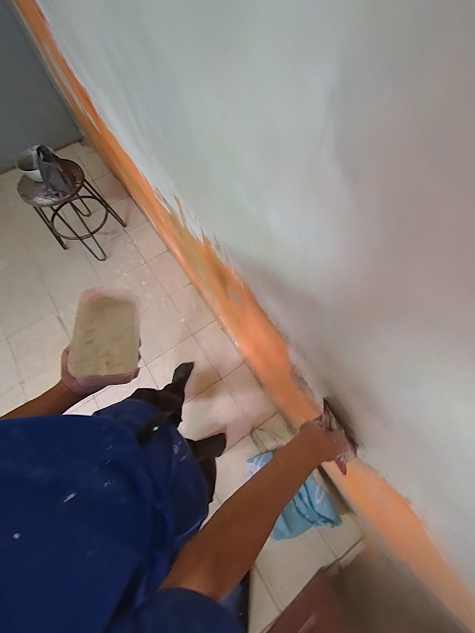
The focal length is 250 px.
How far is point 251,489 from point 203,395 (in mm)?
991

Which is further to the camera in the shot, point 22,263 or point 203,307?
point 22,263

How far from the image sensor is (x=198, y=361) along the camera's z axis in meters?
1.42

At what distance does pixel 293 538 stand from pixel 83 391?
3.982 feet

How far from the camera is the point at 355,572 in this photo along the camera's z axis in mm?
1023

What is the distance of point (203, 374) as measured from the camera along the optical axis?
4.569ft

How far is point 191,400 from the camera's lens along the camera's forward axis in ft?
4.36

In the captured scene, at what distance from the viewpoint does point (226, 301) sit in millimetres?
1023

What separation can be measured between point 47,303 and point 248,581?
184.1 cm

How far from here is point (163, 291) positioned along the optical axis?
5.256 feet

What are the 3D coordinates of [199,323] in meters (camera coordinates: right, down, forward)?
(-0.228, 0.041, 1.501)

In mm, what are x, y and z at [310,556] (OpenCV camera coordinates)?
(321, 1057, 1103)

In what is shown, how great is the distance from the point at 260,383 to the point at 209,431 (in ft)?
1.16

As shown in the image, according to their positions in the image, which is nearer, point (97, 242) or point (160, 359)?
point (160, 359)

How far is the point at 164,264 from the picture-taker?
1.70m

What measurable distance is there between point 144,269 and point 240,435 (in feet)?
3.84

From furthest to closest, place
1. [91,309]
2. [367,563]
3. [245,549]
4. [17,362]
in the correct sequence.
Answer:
[17,362] > [367,563] > [91,309] > [245,549]

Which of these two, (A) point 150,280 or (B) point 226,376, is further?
(A) point 150,280

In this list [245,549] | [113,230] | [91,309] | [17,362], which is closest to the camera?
[245,549]

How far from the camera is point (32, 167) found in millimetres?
1279

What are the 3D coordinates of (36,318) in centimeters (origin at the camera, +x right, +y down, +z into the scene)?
(-122.8, 1.1, 153.2)

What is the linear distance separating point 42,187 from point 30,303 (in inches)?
30.23

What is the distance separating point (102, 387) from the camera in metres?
0.49
